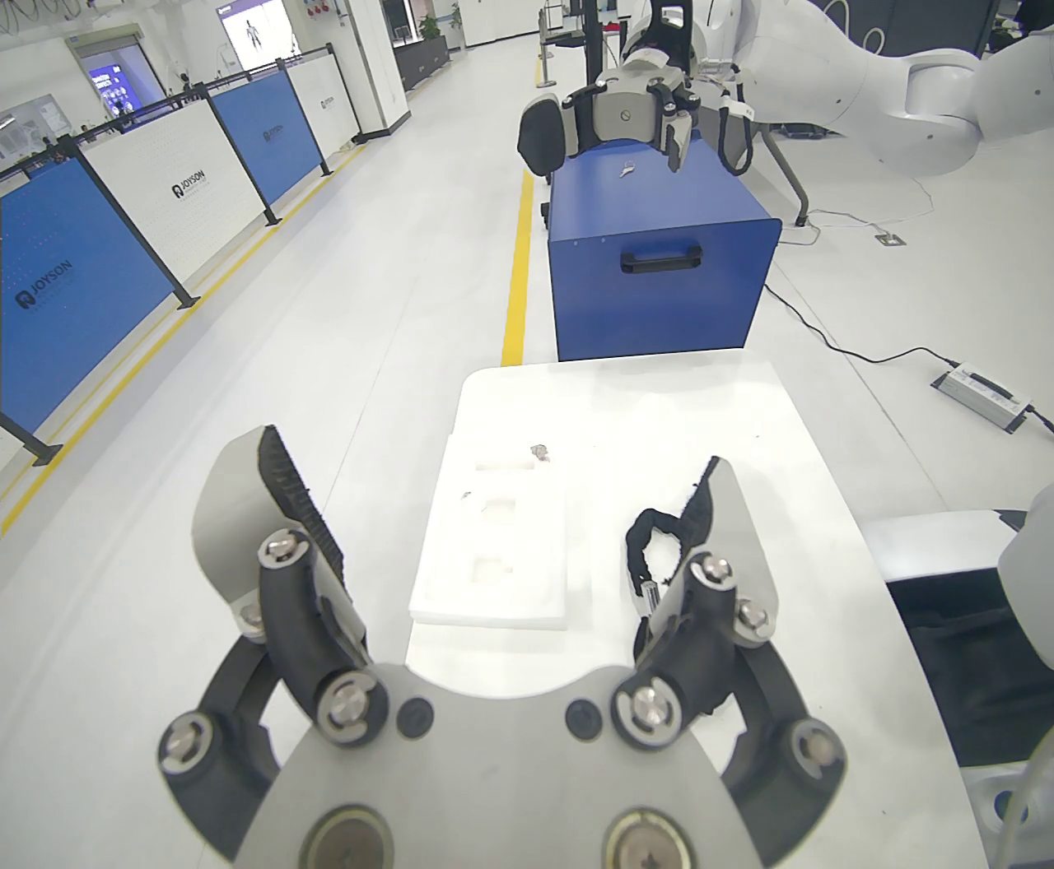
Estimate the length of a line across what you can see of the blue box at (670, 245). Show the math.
Real size ≈ 40.2 cm
Edges: (550, 255), (778, 237)
Size in pixels = √((778 − 550)² + (255 − 237)²) = 229 px
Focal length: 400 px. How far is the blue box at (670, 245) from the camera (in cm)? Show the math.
Distance from the camera = focal length × real size / size in pixels = 400 × 40.2 / 229 = 70.2 cm
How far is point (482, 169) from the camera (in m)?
3.57
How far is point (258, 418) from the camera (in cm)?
184.4
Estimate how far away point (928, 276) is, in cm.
170.4
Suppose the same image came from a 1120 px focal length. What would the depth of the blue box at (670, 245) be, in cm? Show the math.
Distance from the camera = focal length × real size / size in pixels = 1120 × 40.2 / 229 = 196.6 cm
